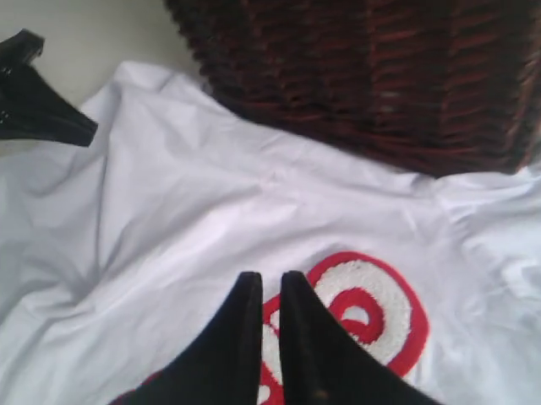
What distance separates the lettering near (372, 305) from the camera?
The camera sees the lettering near (372, 305) at a depth of 28.0cm.
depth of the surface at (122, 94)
The picture puts the surface at (122, 94) at a depth of 45.7cm.
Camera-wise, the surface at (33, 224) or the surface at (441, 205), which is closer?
Of the surface at (33, 224) and the surface at (441, 205), the lower depth value goes to the surface at (441, 205).
